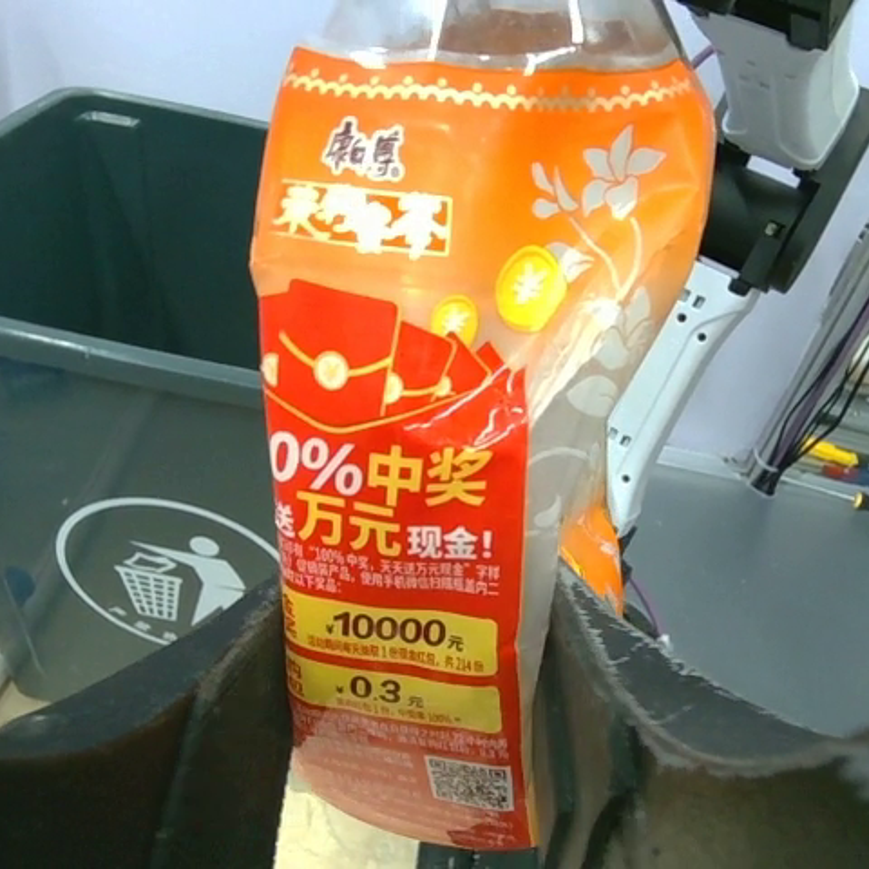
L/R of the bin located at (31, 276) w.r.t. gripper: Left.
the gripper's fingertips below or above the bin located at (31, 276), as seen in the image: Below.
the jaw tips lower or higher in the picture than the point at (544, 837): Higher.
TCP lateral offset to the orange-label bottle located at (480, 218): Right: 9 mm.
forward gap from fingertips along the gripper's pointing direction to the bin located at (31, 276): 307 mm.
